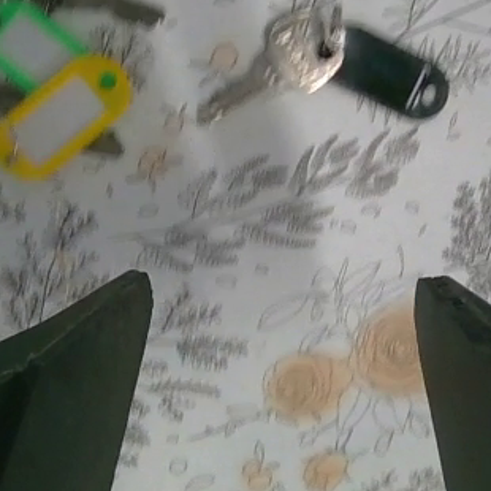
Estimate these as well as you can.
1. For a vector drawn from the key located at <303, 53> to the yellow tag located at <81, 100> in image coordinates, does its horizontal component point left or right?
left
2. A cursor meant for the key located at <303, 53> was placed on the yellow tag located at <81, 100> by mistake. Which direction, as seen in this photo, corrects it: right or left?
right
